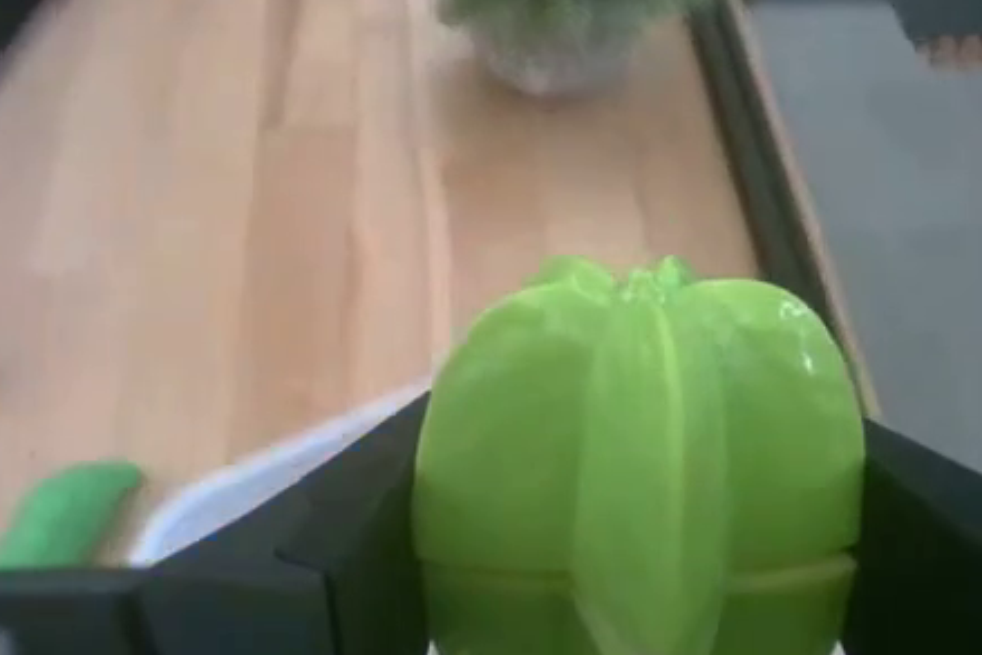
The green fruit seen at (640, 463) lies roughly 3.7 cm from the fingertips.
